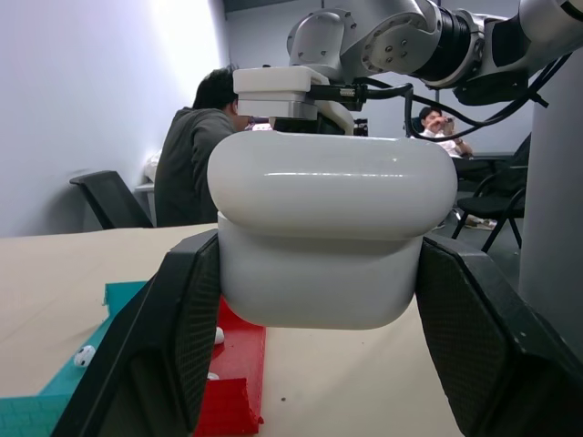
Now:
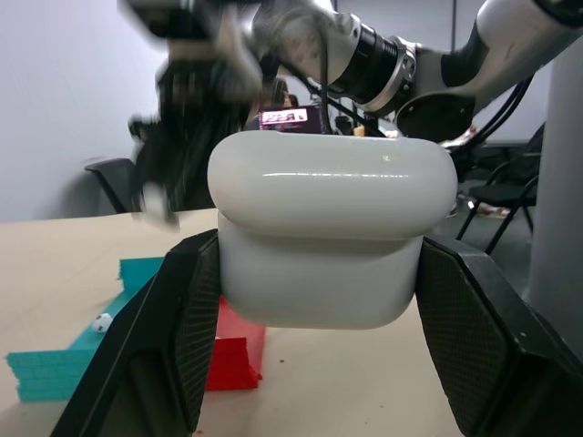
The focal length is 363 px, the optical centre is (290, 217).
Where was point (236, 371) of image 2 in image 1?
[235, 415]
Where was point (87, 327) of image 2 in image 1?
[68, 362]
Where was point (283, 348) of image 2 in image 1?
[285, 384]
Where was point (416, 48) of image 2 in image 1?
moved
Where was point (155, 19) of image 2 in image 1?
moved
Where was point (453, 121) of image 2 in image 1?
moved
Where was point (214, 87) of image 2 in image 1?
moved
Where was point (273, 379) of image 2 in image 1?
[274, 418]
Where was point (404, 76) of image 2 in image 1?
moved
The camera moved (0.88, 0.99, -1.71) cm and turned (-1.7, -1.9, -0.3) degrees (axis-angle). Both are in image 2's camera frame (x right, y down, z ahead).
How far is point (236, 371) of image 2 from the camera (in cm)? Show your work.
Same point in image 1: (235, 415)
Lens distortion: small
With the camera's turn undone = (235, 415) rotated by (1.7, 1.9, 0.3) degrees = (247, 400)
Parallax in y = 400 - 371 = 29 px
Pixels from centre = 400 - 217 = 183 px
Depth = (focal length * move down - pixels from centre * move ahead) / parallax = (363 * 0.99 - 183 * (-1.71)) / 29 = (359.37 - (-312.93)) / 29 = 672.3 / 29 = 23.2 cm
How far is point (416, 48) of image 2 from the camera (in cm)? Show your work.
Same point in image 1: it moved, so can't triangulate
Estimated depth: about 31.4 cm
